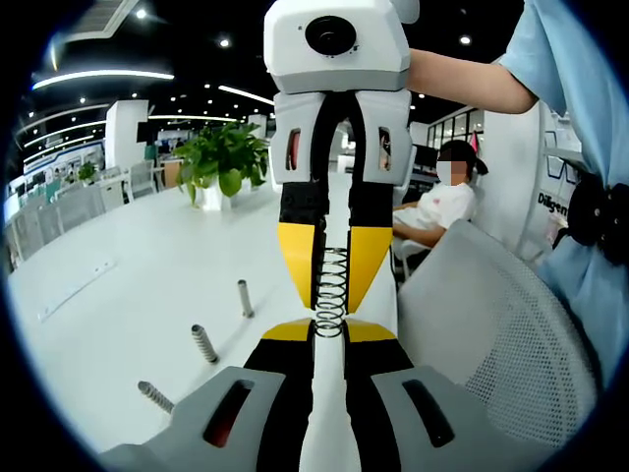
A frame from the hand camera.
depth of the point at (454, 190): 34.7 inches
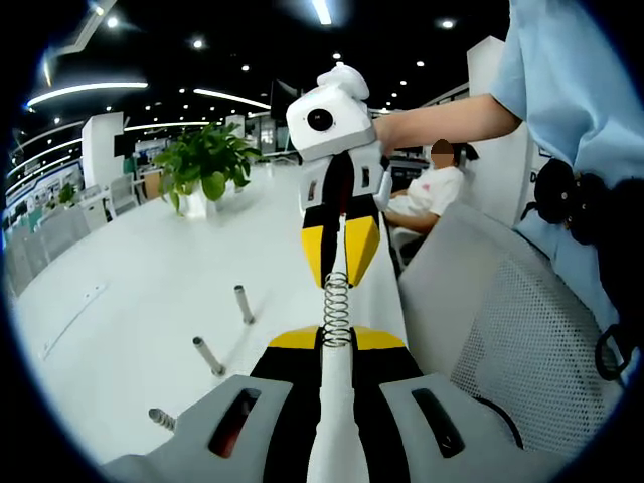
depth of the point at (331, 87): 6.3 inches
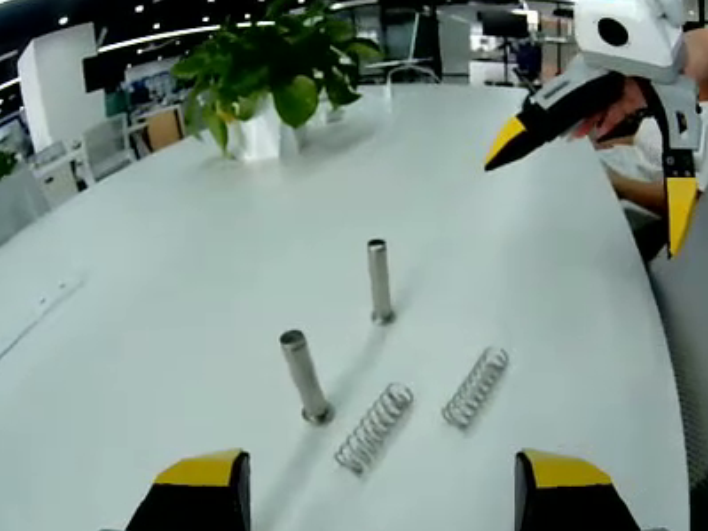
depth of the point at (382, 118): 35.3 inches
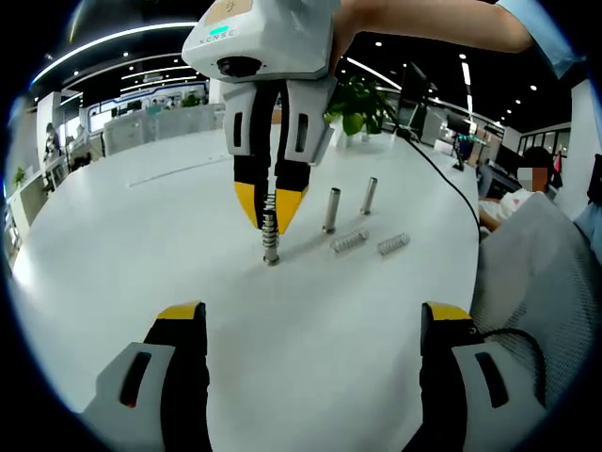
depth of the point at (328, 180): 16.3 inches
